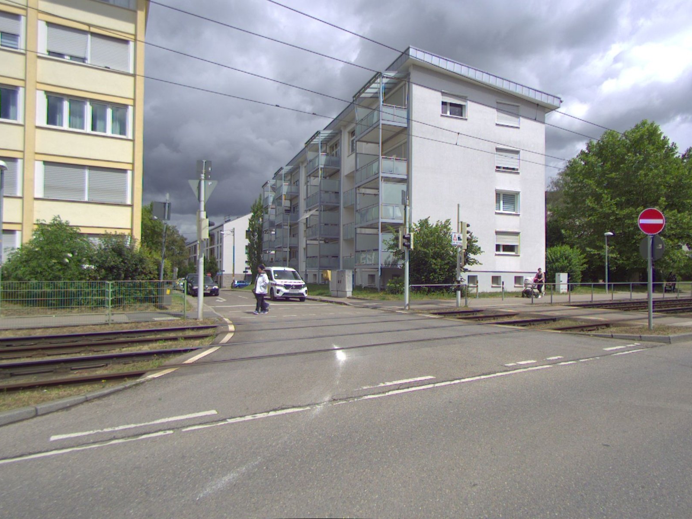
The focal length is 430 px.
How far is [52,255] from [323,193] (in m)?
25.2

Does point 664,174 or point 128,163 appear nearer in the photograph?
point 128,163

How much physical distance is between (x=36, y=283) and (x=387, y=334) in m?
10.8

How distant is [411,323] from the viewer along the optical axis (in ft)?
36.2

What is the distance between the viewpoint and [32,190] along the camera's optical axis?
15.7m

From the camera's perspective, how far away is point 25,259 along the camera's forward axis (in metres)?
12.3

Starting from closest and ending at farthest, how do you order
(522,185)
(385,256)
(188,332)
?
(188,332) → (385,256) → (522,185)

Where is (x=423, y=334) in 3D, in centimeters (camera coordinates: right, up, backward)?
(161, -152, -904)

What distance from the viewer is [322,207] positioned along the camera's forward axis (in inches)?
1564

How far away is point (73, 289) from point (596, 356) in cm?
1384

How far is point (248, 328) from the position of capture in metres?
9.53

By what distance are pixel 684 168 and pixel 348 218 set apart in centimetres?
2529

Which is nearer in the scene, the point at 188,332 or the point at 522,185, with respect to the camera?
the point at 188,332

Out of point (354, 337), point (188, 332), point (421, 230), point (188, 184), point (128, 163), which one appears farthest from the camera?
point (421, 230)

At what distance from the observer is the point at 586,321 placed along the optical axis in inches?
480

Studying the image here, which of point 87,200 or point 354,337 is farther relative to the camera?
point 87,200

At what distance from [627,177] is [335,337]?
36.4m

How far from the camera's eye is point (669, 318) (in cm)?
1253

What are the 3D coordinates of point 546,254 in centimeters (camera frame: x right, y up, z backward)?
(1391, 31, -3045)

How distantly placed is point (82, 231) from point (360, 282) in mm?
19728

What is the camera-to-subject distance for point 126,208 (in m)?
17.3

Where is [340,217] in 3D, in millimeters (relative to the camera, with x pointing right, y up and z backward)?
(-506, 3462, -36269)

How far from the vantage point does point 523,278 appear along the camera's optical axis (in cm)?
2441
